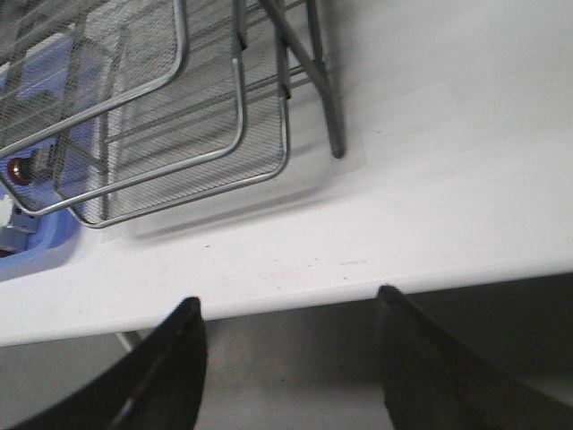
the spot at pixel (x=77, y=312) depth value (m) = 0.473
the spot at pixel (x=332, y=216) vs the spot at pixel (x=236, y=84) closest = spot at pixel (x=236, y=84)
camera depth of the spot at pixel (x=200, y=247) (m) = 0.419
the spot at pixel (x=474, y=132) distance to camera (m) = 0.323
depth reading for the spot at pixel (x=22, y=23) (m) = 0.406
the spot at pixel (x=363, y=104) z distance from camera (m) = 0.379
